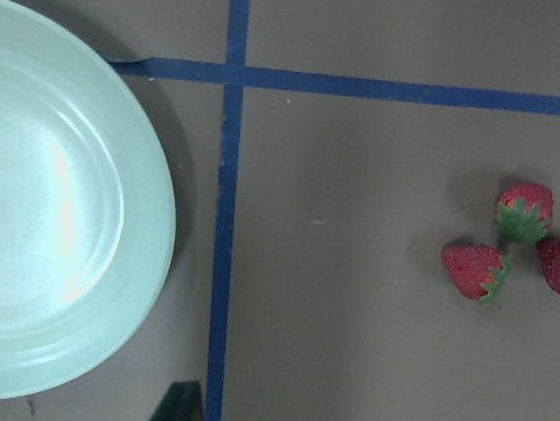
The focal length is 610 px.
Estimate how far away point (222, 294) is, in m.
0.341
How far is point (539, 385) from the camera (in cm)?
38.8
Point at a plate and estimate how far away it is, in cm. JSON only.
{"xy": [45, 217], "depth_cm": 30.9}
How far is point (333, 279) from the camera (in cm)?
34.7
